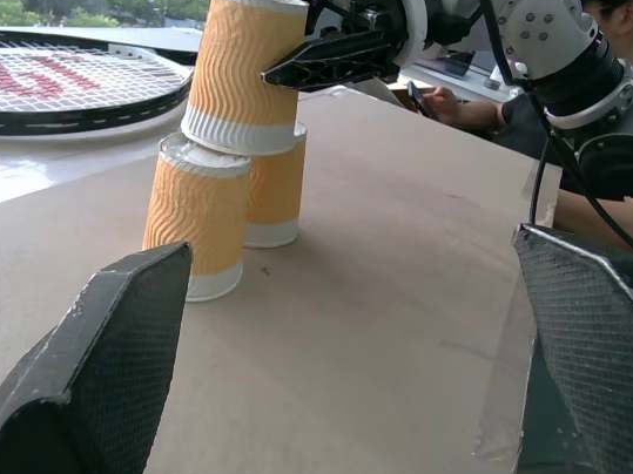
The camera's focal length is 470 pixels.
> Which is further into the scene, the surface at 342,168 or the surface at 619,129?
the surface at 342,168
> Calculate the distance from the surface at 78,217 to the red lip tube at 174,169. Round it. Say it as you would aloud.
no red lip tube in view
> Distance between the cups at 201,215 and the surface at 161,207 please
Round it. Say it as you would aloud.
two centimetres
